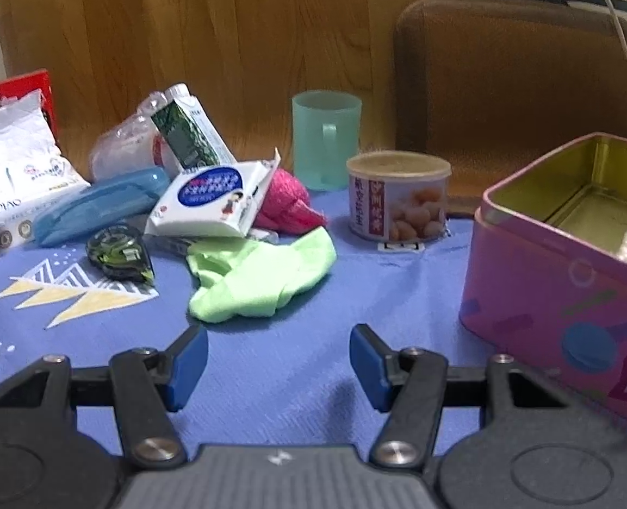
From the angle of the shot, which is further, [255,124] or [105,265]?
[255,124]

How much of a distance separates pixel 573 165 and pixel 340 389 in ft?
0.957

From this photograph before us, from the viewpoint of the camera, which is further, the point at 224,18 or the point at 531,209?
the point at 224,18

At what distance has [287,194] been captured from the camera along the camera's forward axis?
312mm

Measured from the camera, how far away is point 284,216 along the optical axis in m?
0.319

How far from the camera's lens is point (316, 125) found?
411 millimetres

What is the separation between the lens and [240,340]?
0.671 feet

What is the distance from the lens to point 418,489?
5.0 centimetres

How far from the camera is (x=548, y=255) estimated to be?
14.9 centimetres

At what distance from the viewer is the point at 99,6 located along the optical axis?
0.486 meters

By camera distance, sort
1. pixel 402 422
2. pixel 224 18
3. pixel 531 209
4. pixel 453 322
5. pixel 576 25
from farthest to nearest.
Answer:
1. pixel 224 18
2. pixel 576 25
3. pixel 531 209
4. pixel 453 322
5. pixel 402 422

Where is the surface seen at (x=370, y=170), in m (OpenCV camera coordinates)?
(0.043, -0.062, 0.299)

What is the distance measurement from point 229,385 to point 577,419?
147 mm

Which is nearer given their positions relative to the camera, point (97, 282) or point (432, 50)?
point (97, 282)

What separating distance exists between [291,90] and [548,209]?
0.366m

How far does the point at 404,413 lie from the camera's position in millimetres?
71

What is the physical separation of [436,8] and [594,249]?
41.0cm

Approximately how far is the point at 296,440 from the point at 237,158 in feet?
1.578

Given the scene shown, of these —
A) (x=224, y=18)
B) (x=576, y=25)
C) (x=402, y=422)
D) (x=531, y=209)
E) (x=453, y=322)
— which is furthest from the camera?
(x=224, y=18)

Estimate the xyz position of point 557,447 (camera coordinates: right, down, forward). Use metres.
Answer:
(0.042, 0.032, 0.054)

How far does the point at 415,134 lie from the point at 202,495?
487mm

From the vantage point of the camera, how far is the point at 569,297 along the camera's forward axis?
5.75 inches

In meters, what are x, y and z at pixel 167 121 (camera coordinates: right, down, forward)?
(-0.164, -0.151, 0.423)
